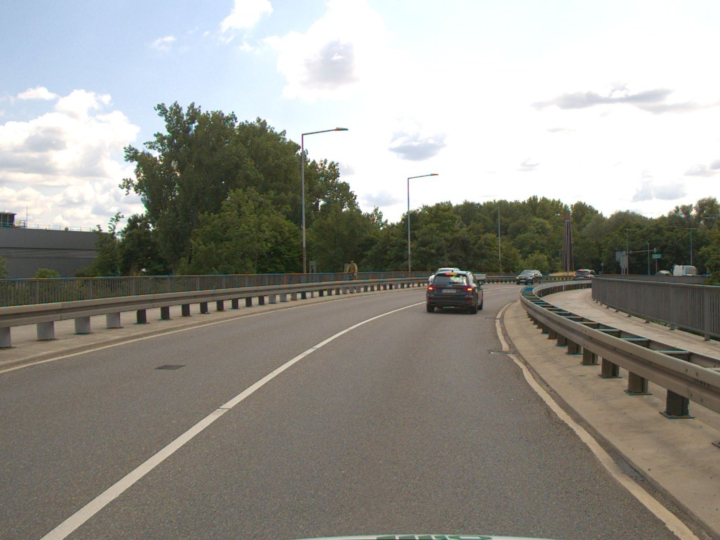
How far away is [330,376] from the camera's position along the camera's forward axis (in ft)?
33.5

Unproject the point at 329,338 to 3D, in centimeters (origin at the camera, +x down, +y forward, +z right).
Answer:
(138, 1547, -65)

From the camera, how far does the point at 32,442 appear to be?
638 centimetres

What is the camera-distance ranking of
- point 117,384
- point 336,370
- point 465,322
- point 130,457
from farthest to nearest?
point 465,322, point 336,370, point 117,384, point 130,457

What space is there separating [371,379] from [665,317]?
9.42 m

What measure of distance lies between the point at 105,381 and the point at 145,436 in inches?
127

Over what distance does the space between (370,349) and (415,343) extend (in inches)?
62.5

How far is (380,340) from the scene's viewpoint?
1530 cm

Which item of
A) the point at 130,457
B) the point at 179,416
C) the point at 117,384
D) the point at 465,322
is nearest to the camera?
the point at 130,457

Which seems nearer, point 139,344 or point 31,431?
point 31,431

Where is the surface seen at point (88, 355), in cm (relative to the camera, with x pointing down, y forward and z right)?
(133, 1208, -441)

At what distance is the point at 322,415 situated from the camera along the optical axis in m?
7.62

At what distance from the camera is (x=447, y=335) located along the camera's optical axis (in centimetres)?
1691

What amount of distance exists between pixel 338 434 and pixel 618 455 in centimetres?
247

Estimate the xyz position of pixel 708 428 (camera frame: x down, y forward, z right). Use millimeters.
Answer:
(1370, 6437, 3153)

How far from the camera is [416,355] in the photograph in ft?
42.3

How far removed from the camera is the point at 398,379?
10135mm

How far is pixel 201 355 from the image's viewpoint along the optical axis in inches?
482

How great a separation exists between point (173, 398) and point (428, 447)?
3413 millimetres

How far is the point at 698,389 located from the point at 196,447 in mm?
4152

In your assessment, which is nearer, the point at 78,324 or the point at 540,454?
the point at 540,454

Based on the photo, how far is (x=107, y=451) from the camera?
6.07 meters

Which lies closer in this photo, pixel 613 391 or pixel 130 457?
pixel 130 457
